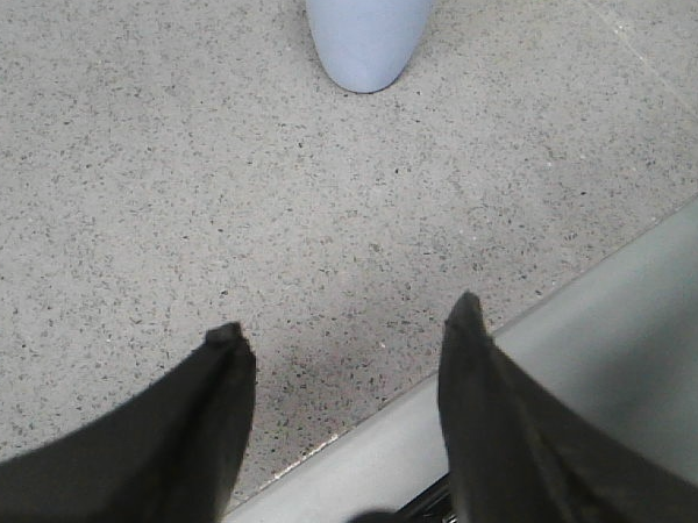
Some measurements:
<question>Point <70, 301> vs point <685, 56>: is the first one nearer the camera? (yes/no)</question>
<answer>yes</answer>
<question>From this vantage point, how far off is point <611, 97>?</question>
<answer>around 37.4 centimetres</answer>
<question>How distant is point <70, 301> from point <611, 97>?</question>
<answer>around 35.5 centimetres</answer>
<question>Point <209, 360> or point <126, 35>, which one's closer?</question>
<answer>point <209, 360></answer>
